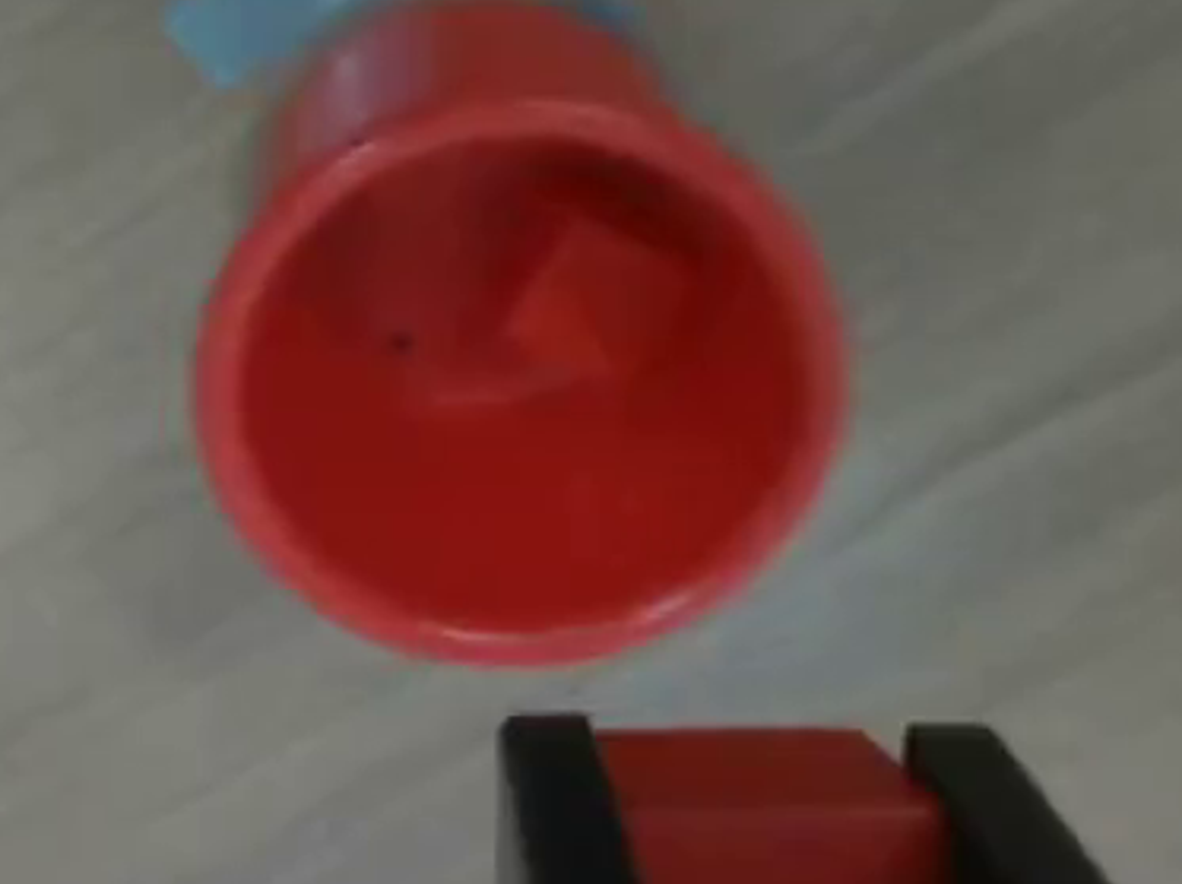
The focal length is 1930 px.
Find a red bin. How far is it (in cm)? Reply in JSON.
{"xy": [527, 356], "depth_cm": 35.4}
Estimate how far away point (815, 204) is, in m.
0.353
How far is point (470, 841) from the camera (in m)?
0.407
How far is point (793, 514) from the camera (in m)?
0.291
